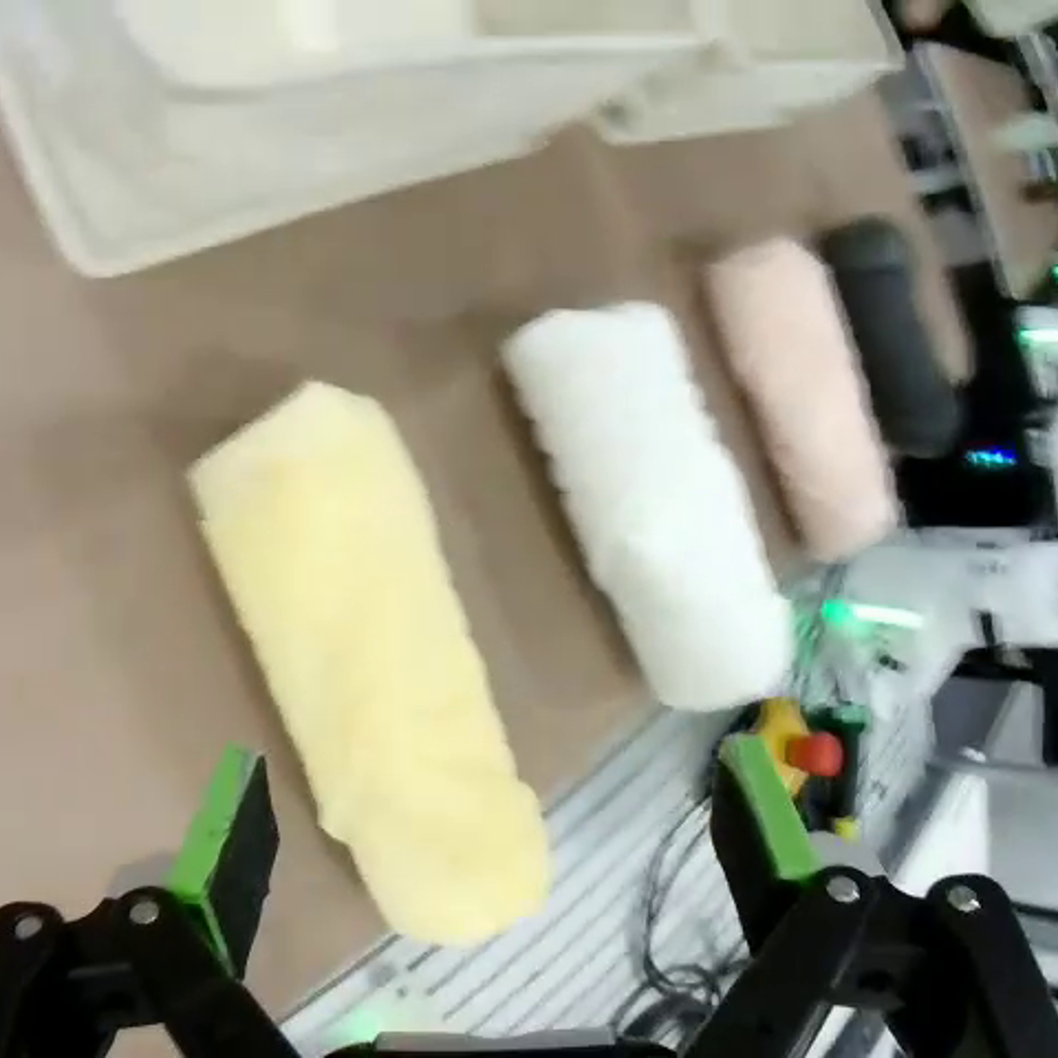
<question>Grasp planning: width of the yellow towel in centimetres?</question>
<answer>7.8 centimetres</answer>
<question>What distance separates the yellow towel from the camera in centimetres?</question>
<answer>27.5 centimetres</answer>
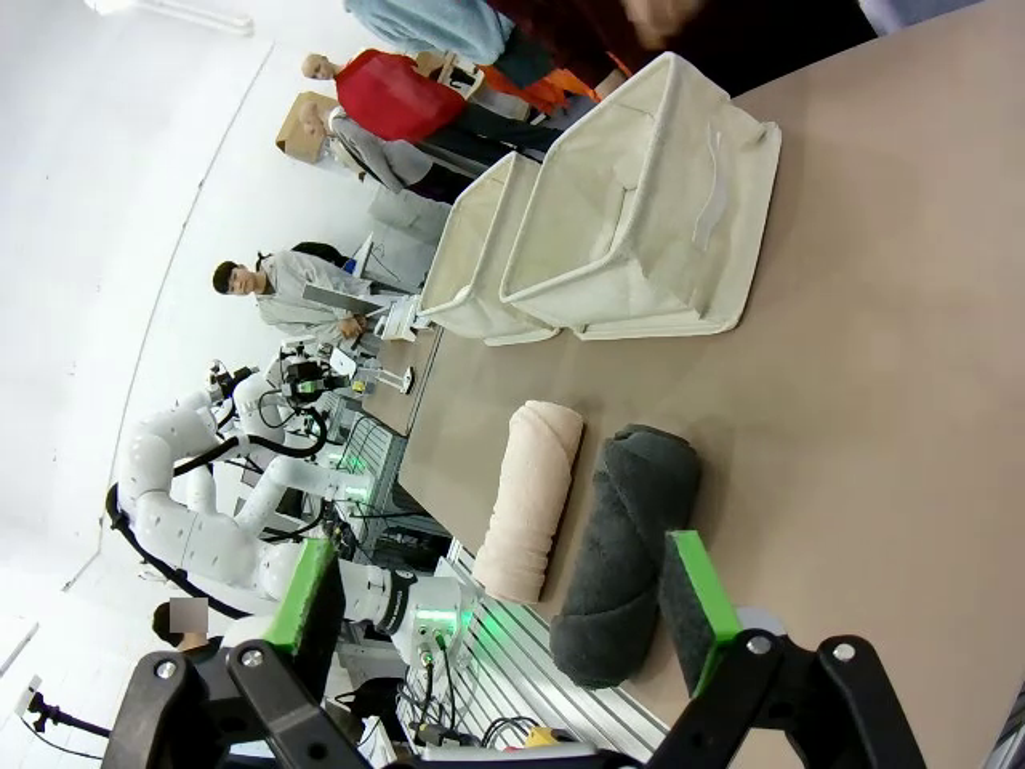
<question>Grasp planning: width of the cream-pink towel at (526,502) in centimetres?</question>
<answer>7.5 centimetres</answer>
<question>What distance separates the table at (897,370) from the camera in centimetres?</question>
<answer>31.2 centimetres</answer>
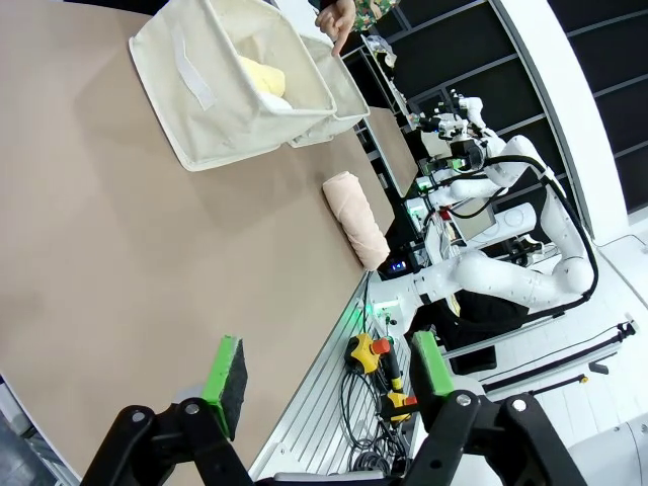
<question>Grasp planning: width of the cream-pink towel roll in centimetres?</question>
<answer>7.1 centimetres</answer>
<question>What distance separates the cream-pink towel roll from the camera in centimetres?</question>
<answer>75.6 centimetres</answer>
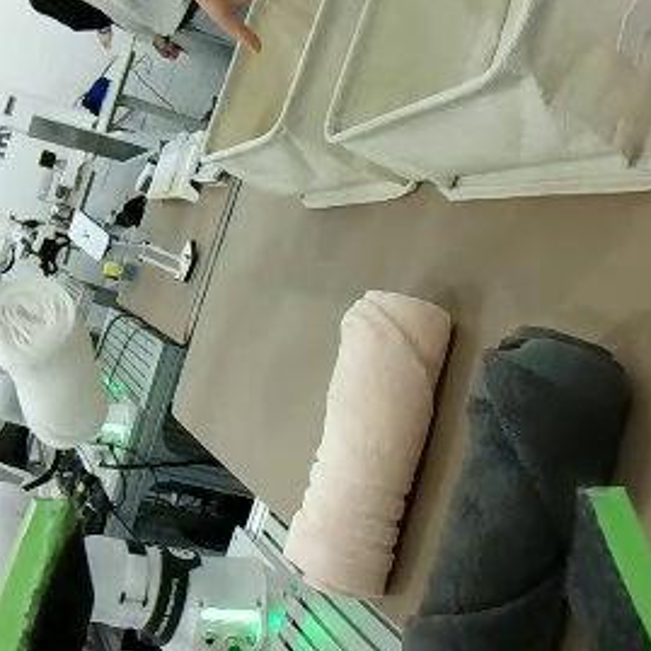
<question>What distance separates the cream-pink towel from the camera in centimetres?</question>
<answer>59.3 centimetres</answer>
